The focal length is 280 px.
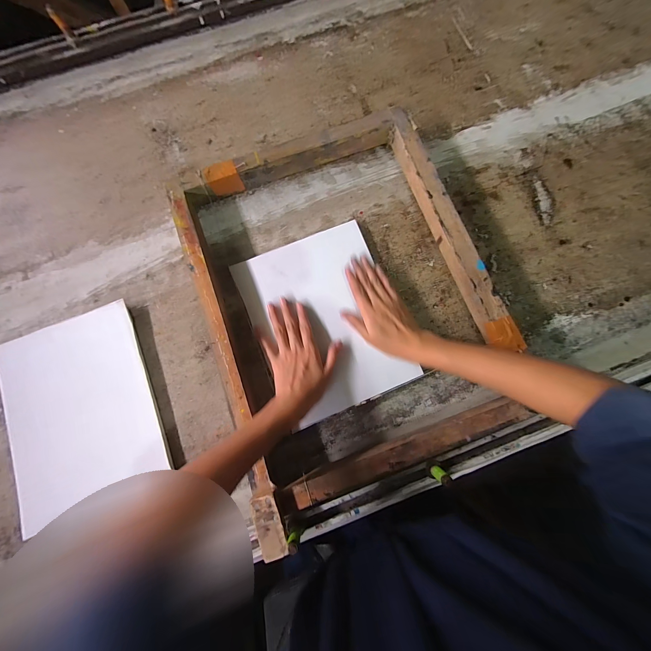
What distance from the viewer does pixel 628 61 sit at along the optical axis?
1.740 feet

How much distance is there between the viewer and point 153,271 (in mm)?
465

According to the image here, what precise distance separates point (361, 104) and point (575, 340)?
536mm

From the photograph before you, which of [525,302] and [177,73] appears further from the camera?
[177,73]

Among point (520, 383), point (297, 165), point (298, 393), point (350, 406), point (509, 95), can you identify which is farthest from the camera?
point (509, 95)

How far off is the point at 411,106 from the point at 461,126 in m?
0.10

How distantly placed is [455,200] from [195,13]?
23.48 inches

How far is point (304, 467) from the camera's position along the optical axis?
393mm

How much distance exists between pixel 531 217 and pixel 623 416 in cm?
35.4

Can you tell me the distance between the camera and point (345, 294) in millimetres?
440

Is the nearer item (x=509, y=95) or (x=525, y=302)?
(x=525, y=302)

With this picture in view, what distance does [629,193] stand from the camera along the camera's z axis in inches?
18.79

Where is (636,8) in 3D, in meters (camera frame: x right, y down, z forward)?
(0.595, -0.607, 0.544)

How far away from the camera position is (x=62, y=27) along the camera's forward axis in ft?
1.62

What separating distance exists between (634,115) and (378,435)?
2.356 ft

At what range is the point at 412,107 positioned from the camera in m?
0.52

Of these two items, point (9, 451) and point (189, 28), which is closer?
point (9, 451)

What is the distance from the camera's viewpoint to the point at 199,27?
55.0cm

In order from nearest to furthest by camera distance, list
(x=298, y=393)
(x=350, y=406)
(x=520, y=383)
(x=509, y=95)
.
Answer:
(x=520, y=383) < (x=298, y=393) < (x=350, y=406) < (x=509, y=95)

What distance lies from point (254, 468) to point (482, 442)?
0.30 meters

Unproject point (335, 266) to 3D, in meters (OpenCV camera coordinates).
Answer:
(0.016, -0.093, 0.446)

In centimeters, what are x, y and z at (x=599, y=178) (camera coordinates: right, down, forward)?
(46.5, -24.9, 48.2)

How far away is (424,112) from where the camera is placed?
0.52m
